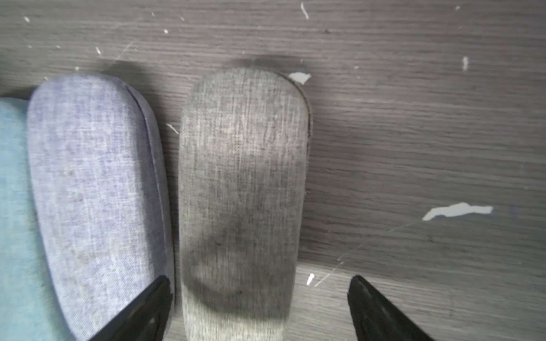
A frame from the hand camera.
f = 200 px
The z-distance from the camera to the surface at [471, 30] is 9.2 cm.
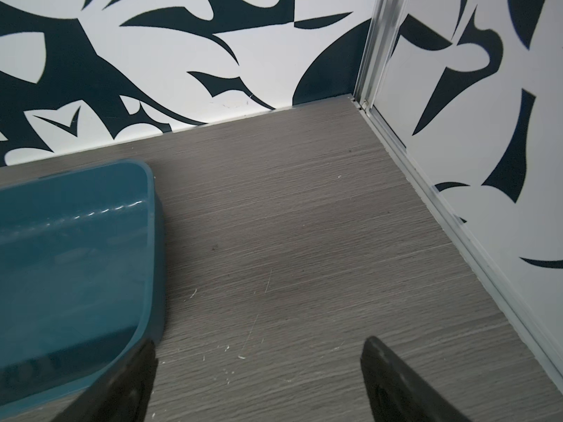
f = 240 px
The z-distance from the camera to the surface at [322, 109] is 47.5 cm.
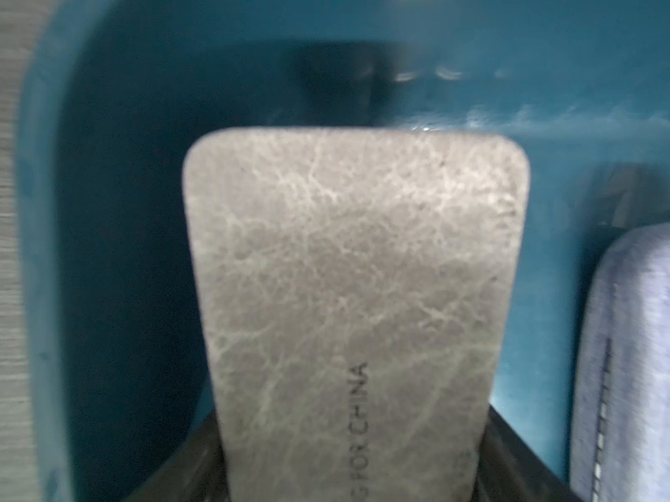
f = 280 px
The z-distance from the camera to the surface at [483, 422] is 6.7 cm.
